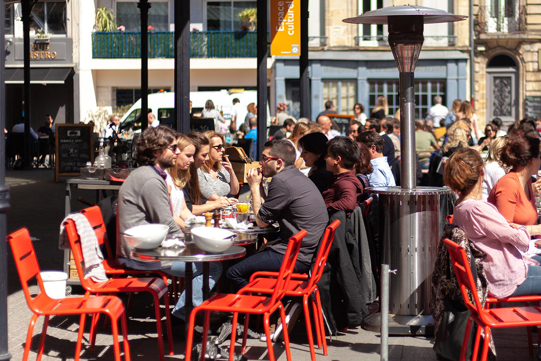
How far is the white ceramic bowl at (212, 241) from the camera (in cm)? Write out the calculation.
Edge pixels: (191, 232), (234, 238)
True size: about 26.6 cm
Size in the image = sqrt((234 - 191)^2 + (238 - 232)^2) = 43 px
Focal length: about 850 px
Depth = focal length * true size / size in the image = 850 * 26.6 / 43 = 525.8 cm
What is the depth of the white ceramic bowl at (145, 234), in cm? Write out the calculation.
Edge pixels: (123, 236), (167, 232)
True size: about 27.2 cm
Size in the image = sqrt((167 - 123)^2 + (236 - 232)^2) = 44 px
Depth = focal length * true size / size in the image = 850 * 27.2 / 44 = 525.5 cm
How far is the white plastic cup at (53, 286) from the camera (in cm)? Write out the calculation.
Edge pixels: (54, 270), (54, 298)
True size: about 20.0 cm
Size in the image = 298 - 270 = 28 px
Depth = focal length * true size / size in the image = 850 * 20.0 / 28 = 607.1 cm
